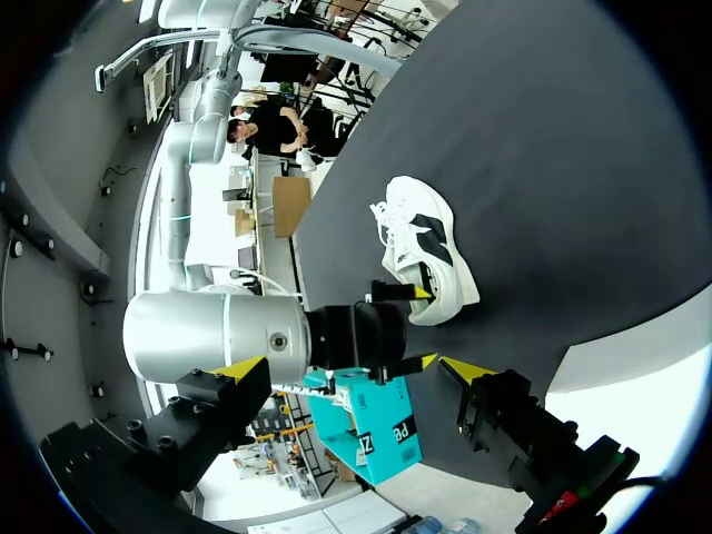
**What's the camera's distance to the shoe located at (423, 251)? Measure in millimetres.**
344 mm

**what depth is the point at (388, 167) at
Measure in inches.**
20 in

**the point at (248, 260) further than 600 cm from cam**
No

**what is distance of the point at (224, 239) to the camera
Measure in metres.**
3.23 m

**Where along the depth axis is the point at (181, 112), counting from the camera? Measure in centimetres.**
324 cm

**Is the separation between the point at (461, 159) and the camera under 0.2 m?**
No

